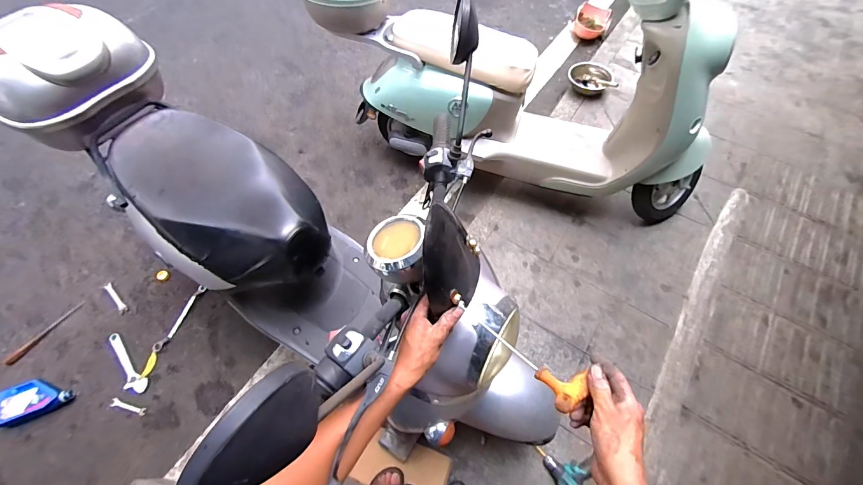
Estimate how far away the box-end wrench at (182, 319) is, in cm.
151.0
